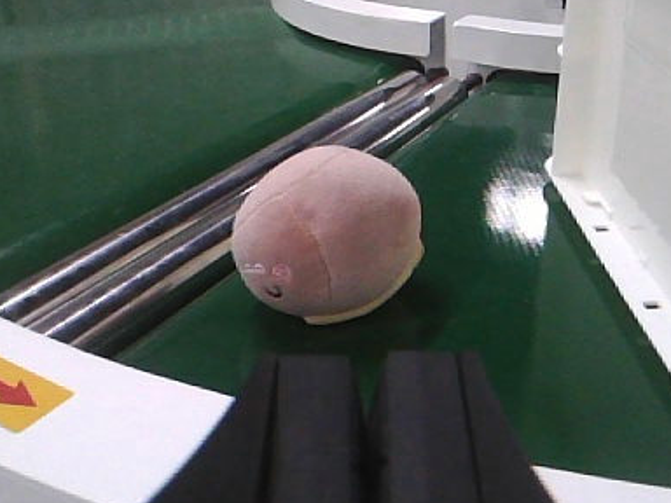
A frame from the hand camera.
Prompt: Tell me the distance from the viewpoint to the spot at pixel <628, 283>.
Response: 42.2 cm.

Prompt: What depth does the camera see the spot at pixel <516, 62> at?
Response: 72.1 cm from the camera.

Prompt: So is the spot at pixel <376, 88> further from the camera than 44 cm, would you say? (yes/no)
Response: Yes.

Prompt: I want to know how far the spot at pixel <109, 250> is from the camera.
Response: It's 49.6 cm away.

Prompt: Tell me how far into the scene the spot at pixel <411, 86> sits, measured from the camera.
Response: 73.7 cm, roughly.

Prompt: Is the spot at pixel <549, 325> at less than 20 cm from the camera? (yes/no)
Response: No.

